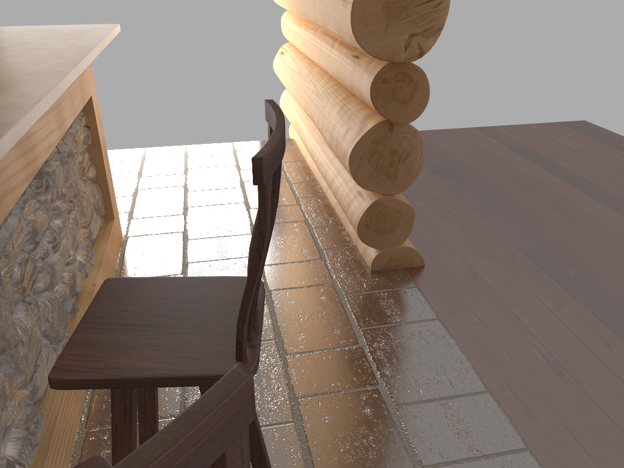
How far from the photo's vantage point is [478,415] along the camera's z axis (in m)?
2.13

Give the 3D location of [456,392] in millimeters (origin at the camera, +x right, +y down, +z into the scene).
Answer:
(597, 658, 2240)

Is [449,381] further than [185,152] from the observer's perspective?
No

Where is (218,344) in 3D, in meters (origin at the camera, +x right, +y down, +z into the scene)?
(-0.20, 0.24, 1.18)

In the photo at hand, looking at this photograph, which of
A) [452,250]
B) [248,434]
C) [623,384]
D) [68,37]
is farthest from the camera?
[452,250]

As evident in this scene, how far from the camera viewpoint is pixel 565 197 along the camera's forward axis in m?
4.05

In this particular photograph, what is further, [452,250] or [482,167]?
[482,167]

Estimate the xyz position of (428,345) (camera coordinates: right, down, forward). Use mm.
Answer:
(540, 517, 2514)

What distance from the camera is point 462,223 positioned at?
3.66 m

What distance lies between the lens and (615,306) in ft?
9.16

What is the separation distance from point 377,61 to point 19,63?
1554 mm

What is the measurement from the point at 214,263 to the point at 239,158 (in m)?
1.87

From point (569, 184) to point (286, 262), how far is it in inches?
99.0

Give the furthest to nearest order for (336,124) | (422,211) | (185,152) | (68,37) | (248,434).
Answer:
(185,152), (422,211), (336,124), (68,37), (248,434)

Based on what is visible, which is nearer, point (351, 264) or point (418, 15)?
point (418, 15)

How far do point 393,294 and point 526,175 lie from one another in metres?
2.22

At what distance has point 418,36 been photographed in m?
2.46

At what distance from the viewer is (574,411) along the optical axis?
2.14 meters

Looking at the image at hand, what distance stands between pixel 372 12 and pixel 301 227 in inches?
62.5

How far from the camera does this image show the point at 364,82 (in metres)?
2.66

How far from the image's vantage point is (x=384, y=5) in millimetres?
2371

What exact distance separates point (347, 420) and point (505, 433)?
0.60m

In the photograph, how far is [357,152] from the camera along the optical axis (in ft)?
9.04
